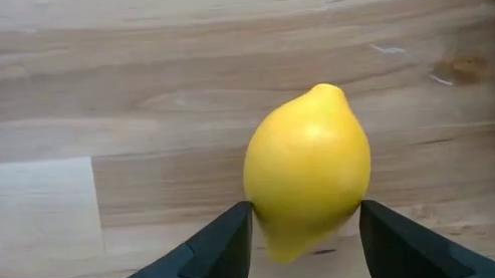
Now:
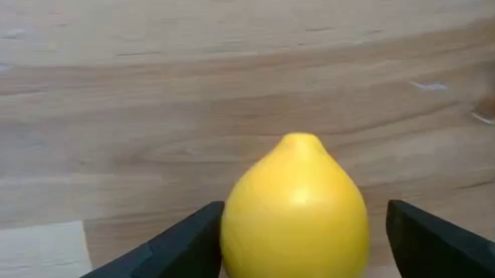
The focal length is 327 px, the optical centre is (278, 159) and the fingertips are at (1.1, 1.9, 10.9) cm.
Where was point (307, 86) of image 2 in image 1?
[278, 48]
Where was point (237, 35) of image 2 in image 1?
[219, 4]
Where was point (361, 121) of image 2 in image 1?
[326, 80]
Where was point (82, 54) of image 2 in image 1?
[95, 19]
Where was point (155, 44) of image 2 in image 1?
[152, 11]
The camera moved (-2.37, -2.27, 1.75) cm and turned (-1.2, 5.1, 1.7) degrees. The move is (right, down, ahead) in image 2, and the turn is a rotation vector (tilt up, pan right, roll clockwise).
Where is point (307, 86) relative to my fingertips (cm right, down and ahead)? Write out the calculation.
Same point in image 1: (278, 48)
Lens distortion: small
Without the rotation = (278, 48) rotated by (1.2, -5.1, -1.7) degrees = (245, 40)
Shift in x = 245 - 307 = -62 px
Pixels from centre = 245 - 278 = -33 px
Depth = (focal length * move right - pixels from centre * move ahead) / shift = (327 * (-2.37) - (-33) * 1.75) / (-62) = (-774.99 - (-57.75)) / (-62) = -717.24 / (-62) = 11.6 cm
Right of the camera = (x - centre x) * depth / focal length = (307 - 278) * 11.6 / 327 = 1.0 cm
Down from the camera = (y - centre y) * depth / focal length = (86 - 159) * 11.6 / 327 = -2.6 cm
Offset = (right, down, depth) - fingertips = (1.0, -2.6, 11.6) - (1.1, 1.9, 10.9) = (-0.1, -4.5, 0.7) cm
Between the fingers? no
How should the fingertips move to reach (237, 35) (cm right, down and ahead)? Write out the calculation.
Same point in image 1: (219, 4)
Lens distortion: small
Without the rotation = (219, 4) rotated by (1.2, -5.1, -1.7) degrees = (183, -6)
Shift in x = 183 - 237 = -54 px
Pixels from centre = 183 - 278 = -95 px
Depth = (focal length * move right - pixels from centre * move ahead) / shift = (327 * (-2.37) - (-95) * 1.75) / (-54) = (-774.99 - (-166.25)) / (-54) = -608.74 / (-54) = 11.3 cm
Right of the camera = (x - centre x) * depth / focal length = (237 - 278) * 11.3 / 327 = -1.4 cm
Down from the camera = (y - centre y) * depth / focal length = (35 - 159) * 11.3 / 327 = -4.3 cm
Offset = (right, down, depth) - fingertips = (-1.4, -4.3, 11.3) - (1.1, 1.9, 10.9) = (-2.5, -6.2, 0.4) cm
Between the fingers? no
